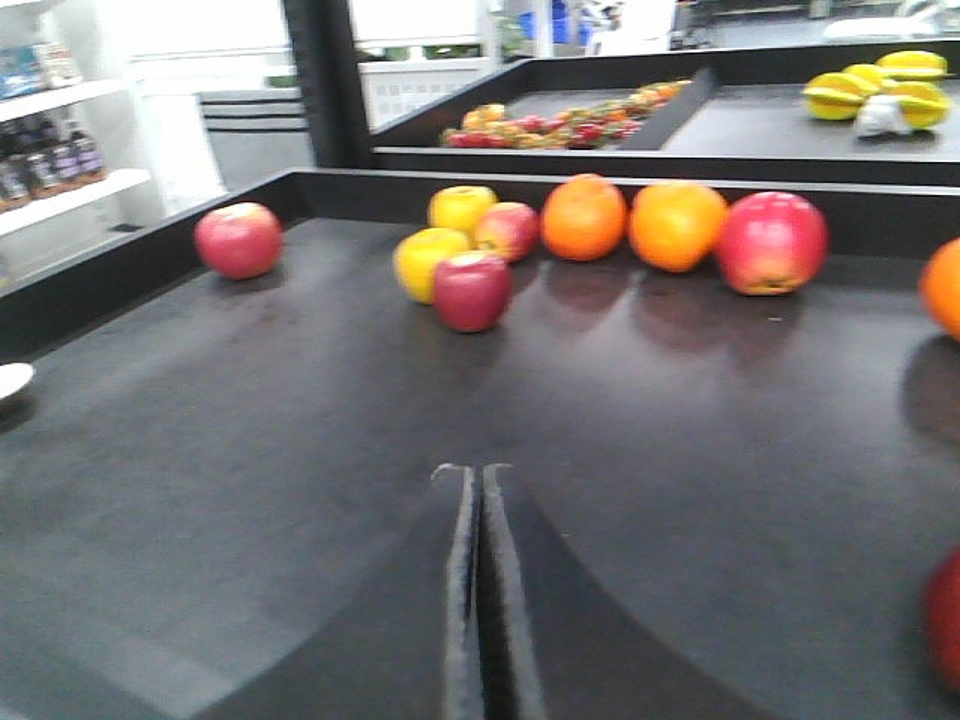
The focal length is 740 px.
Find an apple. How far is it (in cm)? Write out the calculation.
Pixel: (774, 239)
Endpoints: (771, 192), (771, 294)
Size in the image = 294 − 192 = 102 px
Actual size ≈ 9.6 cm
Depth = focal length × actual size / size in the image = 740 × 9.6 / 102 = 69.6 cm
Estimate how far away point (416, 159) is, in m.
1.131
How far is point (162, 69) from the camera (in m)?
2.374
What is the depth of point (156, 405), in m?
0.676
